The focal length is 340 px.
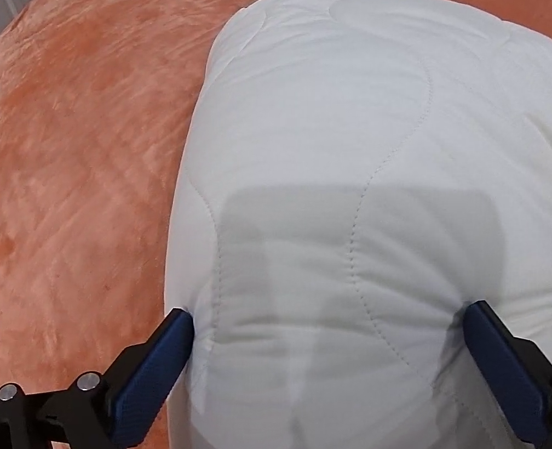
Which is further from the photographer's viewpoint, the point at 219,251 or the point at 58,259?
the point at 58,259

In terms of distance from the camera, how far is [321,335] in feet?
0.321

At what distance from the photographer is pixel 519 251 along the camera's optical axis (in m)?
0.101

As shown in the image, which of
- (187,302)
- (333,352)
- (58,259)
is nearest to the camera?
(333,352)

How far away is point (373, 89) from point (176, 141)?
0.169 metres

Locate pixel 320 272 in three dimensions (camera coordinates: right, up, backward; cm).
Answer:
(1.3, -1.5, -10.2)

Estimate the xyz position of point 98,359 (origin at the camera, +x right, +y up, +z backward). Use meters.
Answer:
(-0.109, -0.080, -0.171)

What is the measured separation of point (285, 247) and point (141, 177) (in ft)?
0.539

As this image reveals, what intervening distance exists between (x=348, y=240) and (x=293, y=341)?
1.39 inches

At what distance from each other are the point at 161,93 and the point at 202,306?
0.229m

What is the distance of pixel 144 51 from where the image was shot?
0.311 metres

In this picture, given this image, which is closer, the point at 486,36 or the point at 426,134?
the point at 426,134

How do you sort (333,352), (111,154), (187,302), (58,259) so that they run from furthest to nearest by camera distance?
(111,154)
(58,259)
(187,302)
(333,352)

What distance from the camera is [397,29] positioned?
13.5 cm

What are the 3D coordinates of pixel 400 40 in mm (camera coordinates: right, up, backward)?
(55, 85, -130)

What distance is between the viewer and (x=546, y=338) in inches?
3.77

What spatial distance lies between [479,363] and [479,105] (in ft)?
0.334

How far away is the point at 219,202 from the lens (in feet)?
0.380

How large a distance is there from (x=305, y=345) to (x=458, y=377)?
0.176ft

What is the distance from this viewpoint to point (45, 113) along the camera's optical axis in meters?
0.274

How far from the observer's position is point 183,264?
12.3cm

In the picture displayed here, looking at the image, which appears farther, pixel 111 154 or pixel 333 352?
pixel 111 154

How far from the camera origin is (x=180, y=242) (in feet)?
0.415
